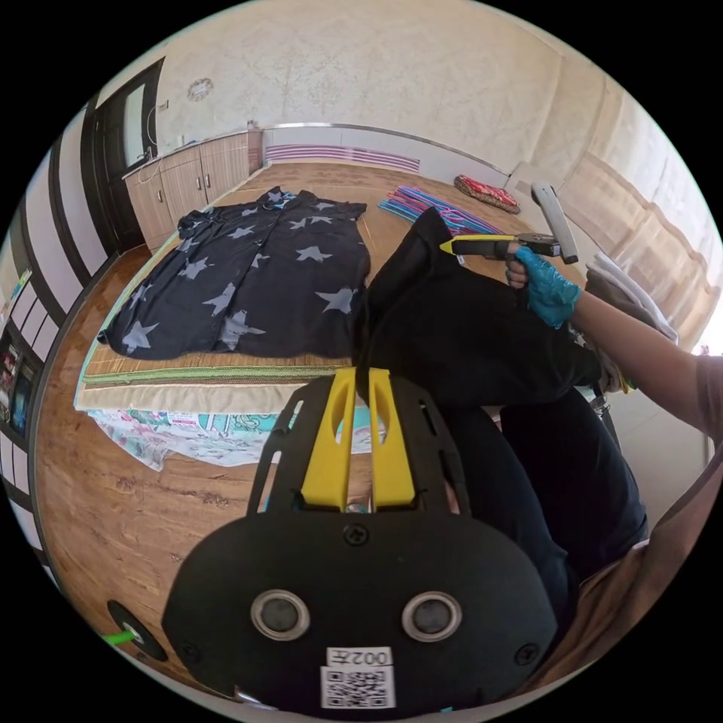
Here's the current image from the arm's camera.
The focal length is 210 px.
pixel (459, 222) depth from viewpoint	50.7cm
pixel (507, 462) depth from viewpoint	19.5cm
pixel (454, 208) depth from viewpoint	59.7cm
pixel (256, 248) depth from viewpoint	39.5cm
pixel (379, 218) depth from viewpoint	61.0cm
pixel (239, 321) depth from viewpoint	28.4cm
